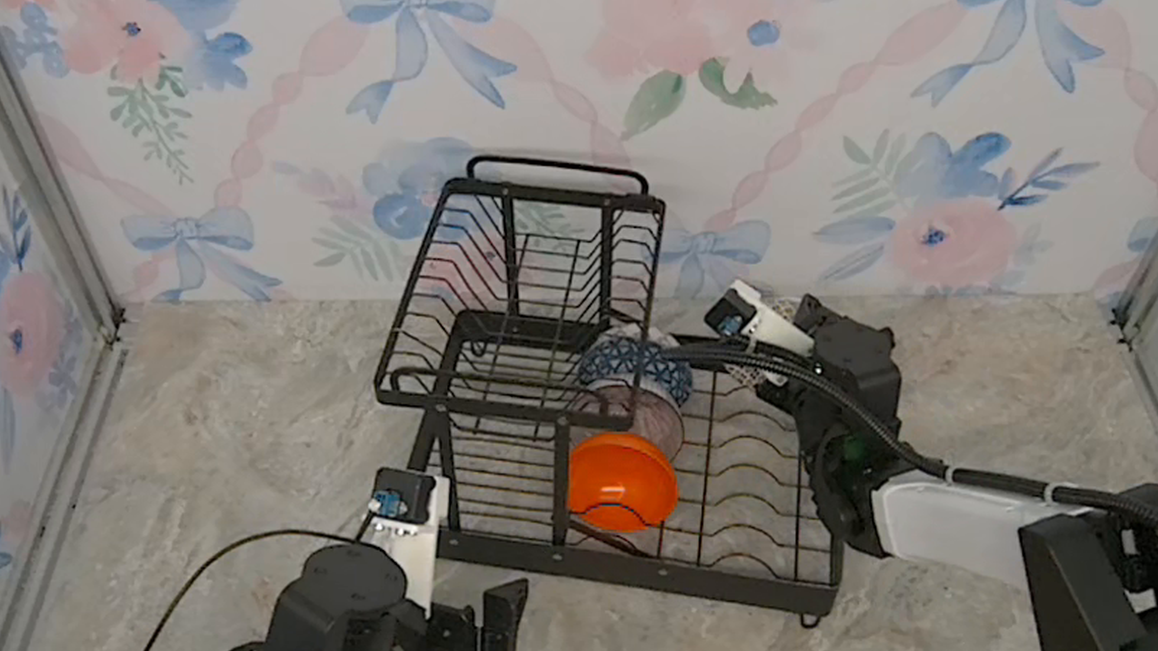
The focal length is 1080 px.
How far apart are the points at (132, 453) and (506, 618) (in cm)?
59.4
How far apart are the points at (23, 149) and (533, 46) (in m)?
0.51
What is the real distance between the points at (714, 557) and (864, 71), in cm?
49.0
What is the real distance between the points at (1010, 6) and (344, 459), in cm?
76.6
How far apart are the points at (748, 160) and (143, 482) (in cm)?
69.6
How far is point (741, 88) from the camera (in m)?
1.06
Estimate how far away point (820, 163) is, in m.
1.12
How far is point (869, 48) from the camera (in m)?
1.02
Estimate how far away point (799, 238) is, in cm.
120.0
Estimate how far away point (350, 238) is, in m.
1.19
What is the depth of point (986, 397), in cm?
115.9
